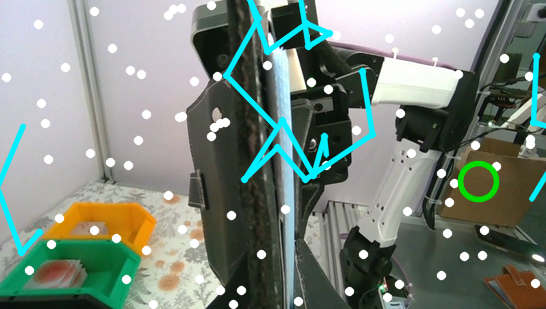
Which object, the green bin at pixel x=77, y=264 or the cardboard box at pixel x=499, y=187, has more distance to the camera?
I think the cardboard box.
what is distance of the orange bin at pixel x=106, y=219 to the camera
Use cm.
Its depth is about 65.2 cm.
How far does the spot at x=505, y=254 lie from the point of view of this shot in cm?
The depth is 73.2 cm.
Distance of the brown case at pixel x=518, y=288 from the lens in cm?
About 59.8 cm.
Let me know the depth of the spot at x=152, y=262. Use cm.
60.2 cm from the camera.
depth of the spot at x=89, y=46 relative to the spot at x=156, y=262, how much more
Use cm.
My estimate is 13.8 cm.
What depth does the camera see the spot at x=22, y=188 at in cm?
63.2 cm.
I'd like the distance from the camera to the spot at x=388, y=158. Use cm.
Maybe 80.4 cm.
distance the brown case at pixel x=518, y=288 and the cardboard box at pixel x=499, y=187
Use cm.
Approximately 29.5 cm.
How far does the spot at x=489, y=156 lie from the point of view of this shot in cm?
The depth is 75.3 cm.
